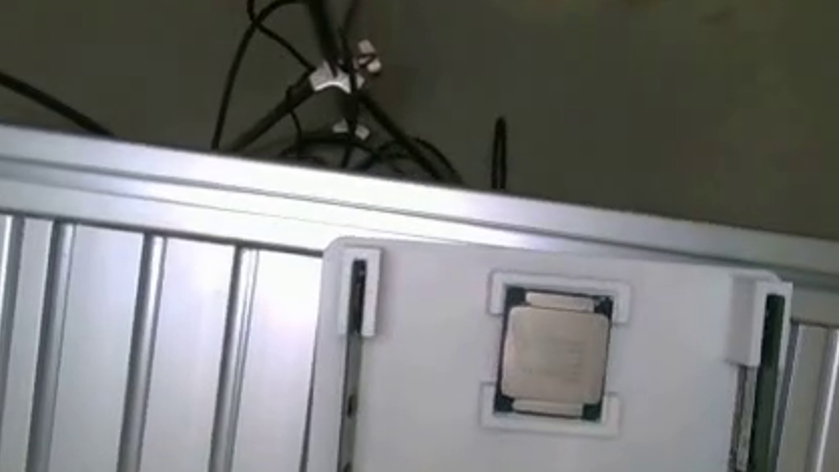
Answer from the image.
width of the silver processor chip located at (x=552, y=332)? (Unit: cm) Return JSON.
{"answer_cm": 4.3}
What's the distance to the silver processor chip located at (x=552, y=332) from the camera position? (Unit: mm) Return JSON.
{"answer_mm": 324}
